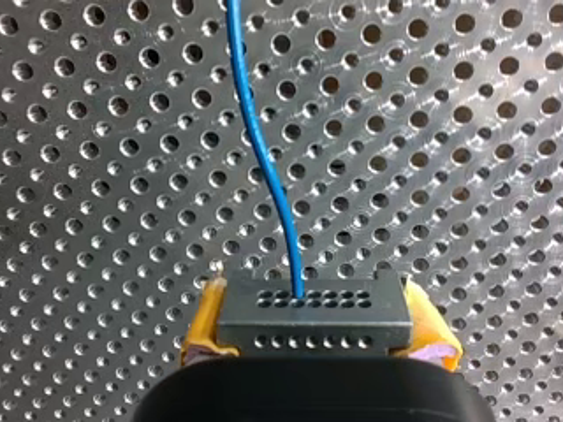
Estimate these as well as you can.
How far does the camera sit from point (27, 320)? 31.4 centimeters
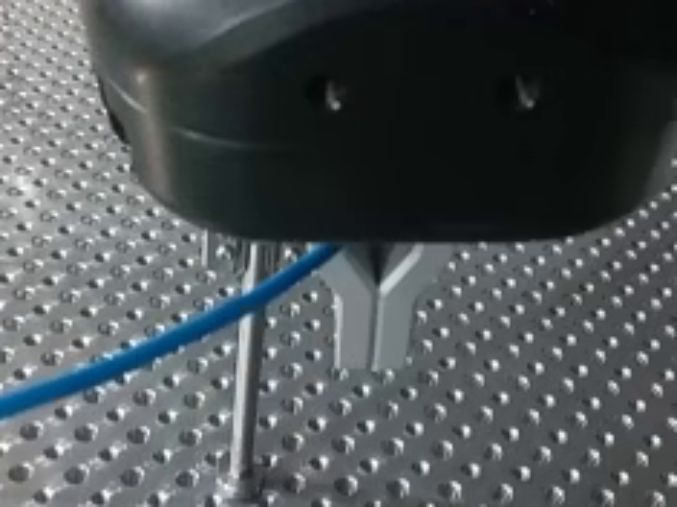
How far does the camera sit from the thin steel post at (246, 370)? 28.2 centimeters
